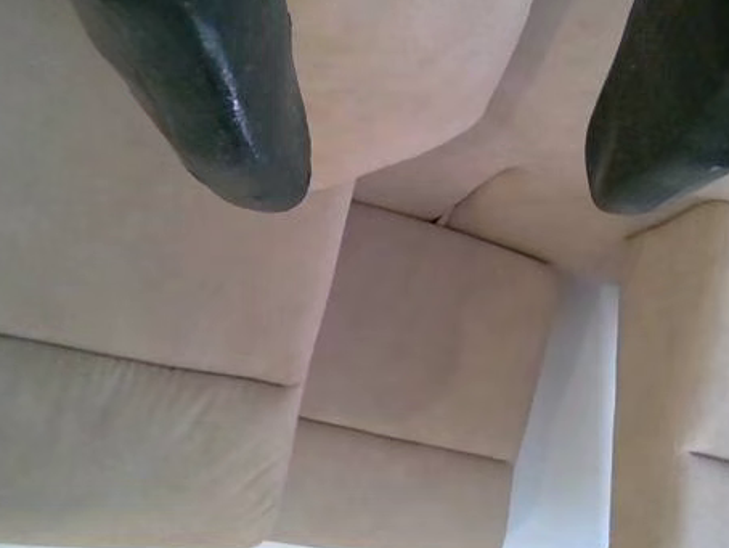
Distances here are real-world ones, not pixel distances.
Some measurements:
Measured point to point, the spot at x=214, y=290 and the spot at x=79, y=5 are 67.7 cm apart.
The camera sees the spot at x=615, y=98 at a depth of 9.1 cm.
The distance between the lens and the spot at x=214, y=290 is 72.3 cm.
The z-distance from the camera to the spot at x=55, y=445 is 67.4 cm.
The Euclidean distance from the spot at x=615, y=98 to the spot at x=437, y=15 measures 42.6 cm.
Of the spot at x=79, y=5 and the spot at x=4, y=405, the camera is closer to the spot at x=79, y=5.
